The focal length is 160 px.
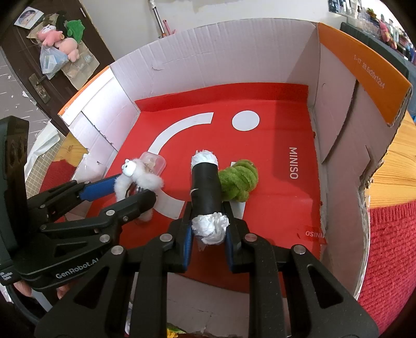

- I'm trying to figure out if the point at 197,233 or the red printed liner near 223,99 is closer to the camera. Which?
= point at 197,233
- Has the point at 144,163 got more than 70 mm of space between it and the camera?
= yes
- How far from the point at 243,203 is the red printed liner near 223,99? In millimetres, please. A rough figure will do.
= 136
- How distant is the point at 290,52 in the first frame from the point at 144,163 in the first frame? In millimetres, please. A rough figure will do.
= 189
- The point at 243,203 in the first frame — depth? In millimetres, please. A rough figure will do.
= 126
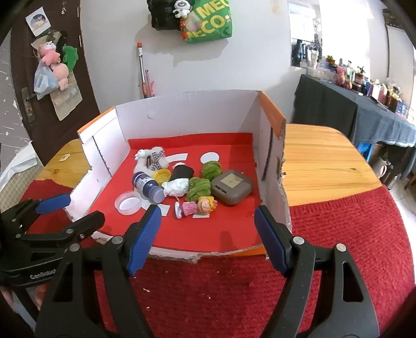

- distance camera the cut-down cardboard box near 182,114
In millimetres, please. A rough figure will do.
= 273
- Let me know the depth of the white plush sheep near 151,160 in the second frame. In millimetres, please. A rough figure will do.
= 252
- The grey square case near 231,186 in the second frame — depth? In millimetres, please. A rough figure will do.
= 194
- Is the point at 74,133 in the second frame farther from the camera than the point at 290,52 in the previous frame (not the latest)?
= yes
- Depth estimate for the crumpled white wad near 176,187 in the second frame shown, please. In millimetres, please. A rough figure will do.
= 207
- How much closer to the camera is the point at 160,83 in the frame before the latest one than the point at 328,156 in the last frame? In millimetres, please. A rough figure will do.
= 59
